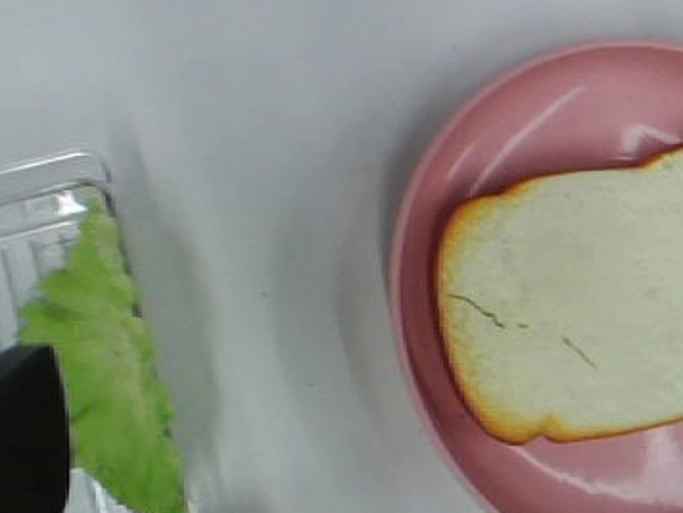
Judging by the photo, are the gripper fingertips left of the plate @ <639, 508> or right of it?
Left.
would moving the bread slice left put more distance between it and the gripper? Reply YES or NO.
NO.
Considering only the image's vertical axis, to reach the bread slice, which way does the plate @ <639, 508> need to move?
Up.
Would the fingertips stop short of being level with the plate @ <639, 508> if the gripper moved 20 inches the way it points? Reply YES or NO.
NO.
